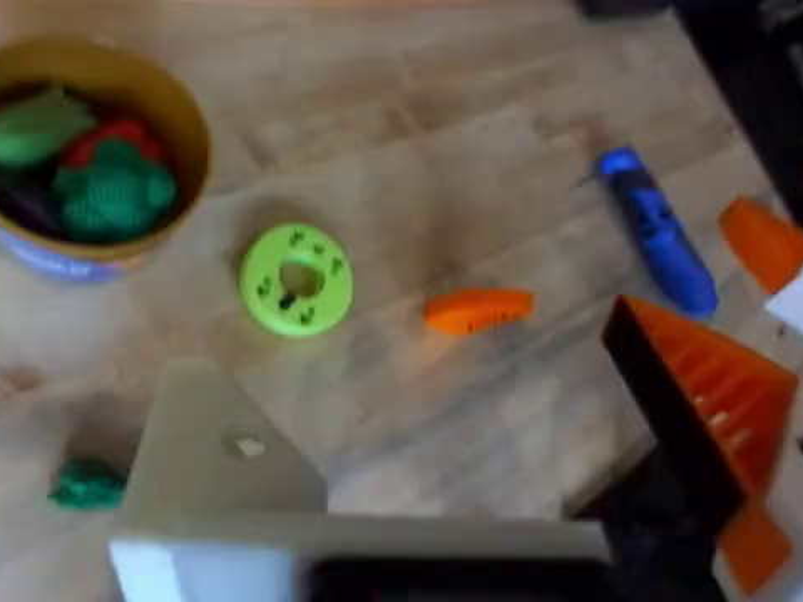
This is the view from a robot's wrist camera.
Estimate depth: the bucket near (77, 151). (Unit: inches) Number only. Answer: 14.7
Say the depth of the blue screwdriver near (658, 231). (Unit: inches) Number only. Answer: 27.1
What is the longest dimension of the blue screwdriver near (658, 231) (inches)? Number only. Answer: 8.6
